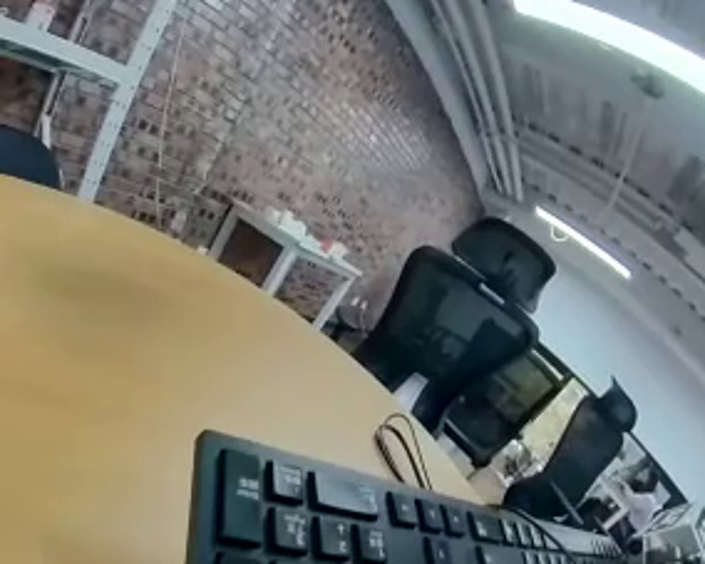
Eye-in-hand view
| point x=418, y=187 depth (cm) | 410.6 |
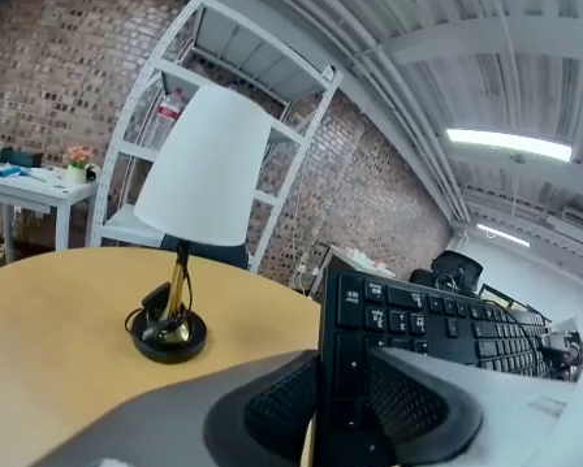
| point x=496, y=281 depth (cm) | 328.9 |
